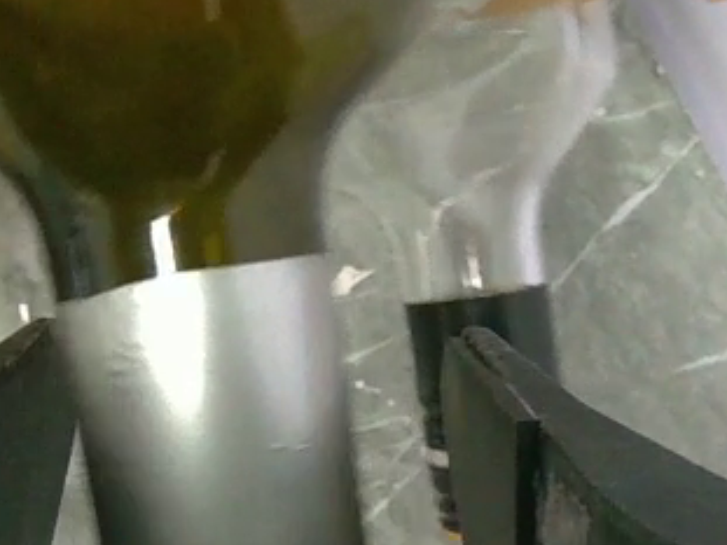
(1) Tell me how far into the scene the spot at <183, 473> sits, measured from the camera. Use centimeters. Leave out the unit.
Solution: 9.4
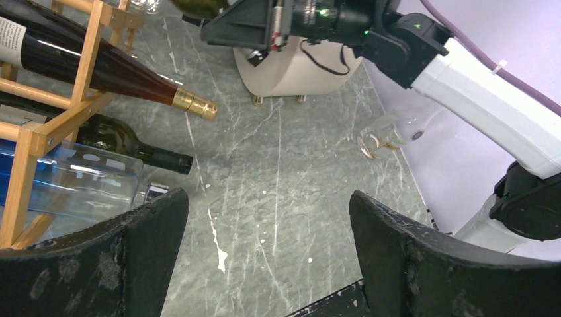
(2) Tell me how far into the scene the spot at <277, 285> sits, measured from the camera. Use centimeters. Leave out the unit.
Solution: 50.5
